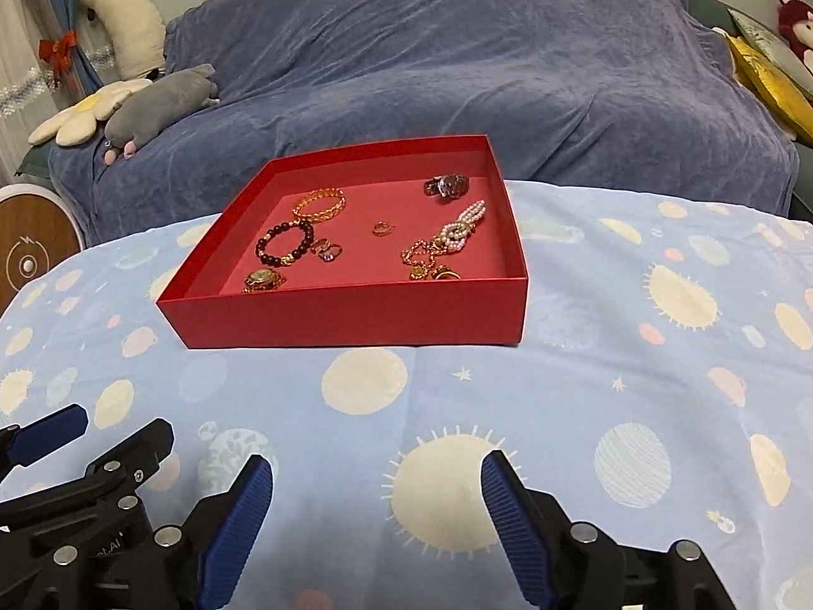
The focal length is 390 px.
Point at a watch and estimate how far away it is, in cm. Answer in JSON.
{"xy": [264, 279], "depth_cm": 28.7}
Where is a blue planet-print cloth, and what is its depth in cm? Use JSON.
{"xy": [593, 399], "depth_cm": 18.8}
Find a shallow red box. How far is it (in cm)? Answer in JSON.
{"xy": [349, 321], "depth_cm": 22.7}
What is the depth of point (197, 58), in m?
1.064
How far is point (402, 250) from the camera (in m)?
0.303
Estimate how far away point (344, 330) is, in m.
0.233
